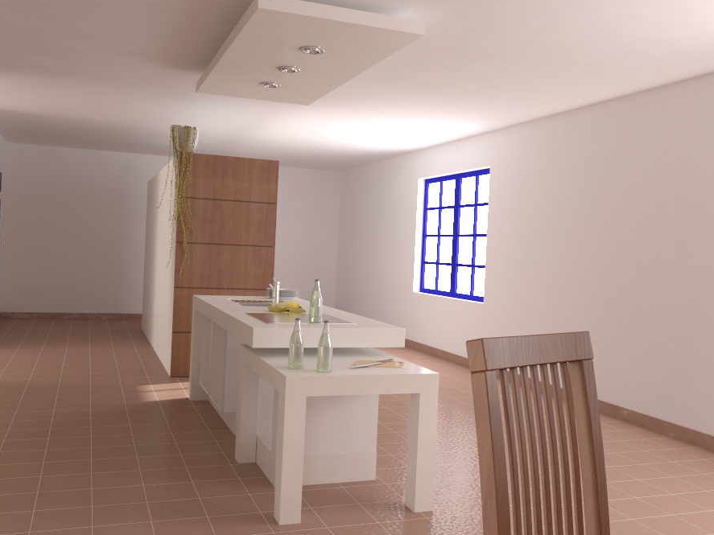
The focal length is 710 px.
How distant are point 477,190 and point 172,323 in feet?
11.8

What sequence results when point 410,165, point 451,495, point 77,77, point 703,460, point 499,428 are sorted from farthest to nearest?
1. point 410,165
2. point 77,77
3. point 703,460
4. point 451,495
5. point 499,428

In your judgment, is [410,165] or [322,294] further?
[322,294]

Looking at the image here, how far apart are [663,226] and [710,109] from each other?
857 mm

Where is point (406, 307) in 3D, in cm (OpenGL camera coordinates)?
(63, -52, -921)

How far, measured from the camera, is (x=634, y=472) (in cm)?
412

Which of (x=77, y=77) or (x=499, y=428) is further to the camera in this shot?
(x=77, y=77)

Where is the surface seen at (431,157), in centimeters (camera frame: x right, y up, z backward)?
(91, 134, -867)

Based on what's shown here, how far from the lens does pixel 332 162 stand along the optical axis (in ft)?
34.7

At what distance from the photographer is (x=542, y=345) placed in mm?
1342

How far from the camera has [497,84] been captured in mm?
5347

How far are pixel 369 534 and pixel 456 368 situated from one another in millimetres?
4628

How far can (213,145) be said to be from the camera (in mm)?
9357

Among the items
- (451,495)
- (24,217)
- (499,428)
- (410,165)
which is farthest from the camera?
(24,217)

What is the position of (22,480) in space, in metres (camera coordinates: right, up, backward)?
(-1.63, -1.04, -3.49)

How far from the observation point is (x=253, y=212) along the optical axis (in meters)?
6.53

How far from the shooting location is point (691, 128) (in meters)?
4.94

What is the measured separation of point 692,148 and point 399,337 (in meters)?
2.65

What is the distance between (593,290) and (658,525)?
9.09ft

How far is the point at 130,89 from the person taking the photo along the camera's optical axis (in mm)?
6129

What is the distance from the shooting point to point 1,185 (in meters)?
9.44

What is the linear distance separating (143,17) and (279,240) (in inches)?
292

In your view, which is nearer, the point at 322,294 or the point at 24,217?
the point at 24,217
